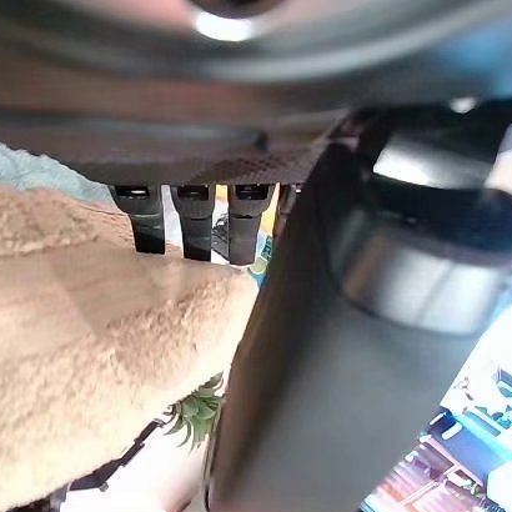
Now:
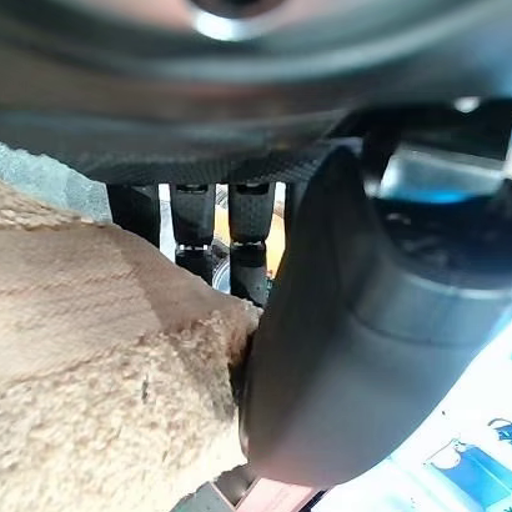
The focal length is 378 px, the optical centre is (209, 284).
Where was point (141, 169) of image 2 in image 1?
on the gripper
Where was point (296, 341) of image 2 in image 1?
on the gripper
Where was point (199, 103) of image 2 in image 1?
on the gripper
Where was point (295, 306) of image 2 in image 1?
on the gripper
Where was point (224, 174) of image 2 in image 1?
on the gripper
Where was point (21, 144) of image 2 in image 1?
on the gripper
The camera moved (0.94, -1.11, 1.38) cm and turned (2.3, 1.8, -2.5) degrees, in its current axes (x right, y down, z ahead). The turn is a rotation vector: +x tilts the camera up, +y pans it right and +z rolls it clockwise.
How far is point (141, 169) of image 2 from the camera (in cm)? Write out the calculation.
Match in image 1: it moves with the camera, so can't triangulate
Depth by eye ~ 7.5 cm
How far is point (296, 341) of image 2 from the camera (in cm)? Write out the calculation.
Match in image 1: it moves with the camera, so can't triangulate
Depth by eye ~ 6.3 cm
